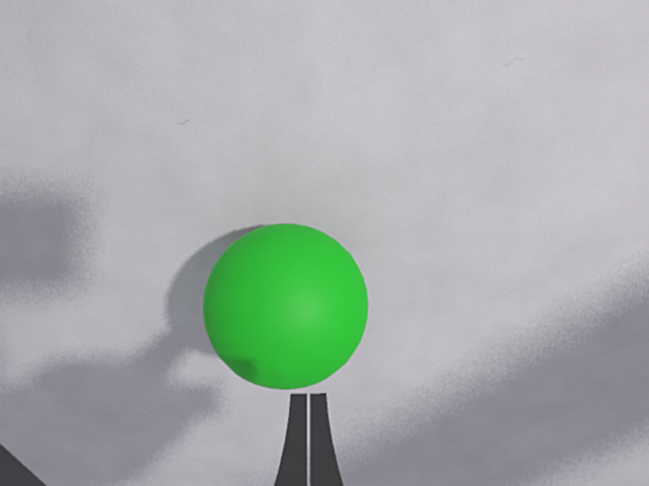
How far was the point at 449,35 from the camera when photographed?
0.554 feet

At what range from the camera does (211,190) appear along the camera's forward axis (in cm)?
20.6

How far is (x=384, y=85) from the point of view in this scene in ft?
0.588

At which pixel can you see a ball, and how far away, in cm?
(285, 306), 16.7 cm

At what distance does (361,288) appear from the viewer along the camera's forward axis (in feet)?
0.614

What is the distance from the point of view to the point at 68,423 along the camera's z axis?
30.8 cm

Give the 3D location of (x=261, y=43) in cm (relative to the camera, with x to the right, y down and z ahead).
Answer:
(-2.2, -7.0, 17.0)

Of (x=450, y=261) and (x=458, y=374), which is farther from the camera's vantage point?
(x=458, y=374)

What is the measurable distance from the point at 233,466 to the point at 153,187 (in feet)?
0.733

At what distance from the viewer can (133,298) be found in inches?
9.56

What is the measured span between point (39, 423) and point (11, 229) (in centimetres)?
15.5

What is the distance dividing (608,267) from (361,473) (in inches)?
8.59

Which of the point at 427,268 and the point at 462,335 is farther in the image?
the point at 462,335

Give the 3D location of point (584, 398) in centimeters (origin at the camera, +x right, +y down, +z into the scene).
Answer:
(15.6, 9.4, 29.4)

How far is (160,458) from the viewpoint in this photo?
33.2 centimetres

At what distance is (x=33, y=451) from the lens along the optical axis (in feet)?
1.071

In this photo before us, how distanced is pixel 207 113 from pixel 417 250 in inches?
4.31
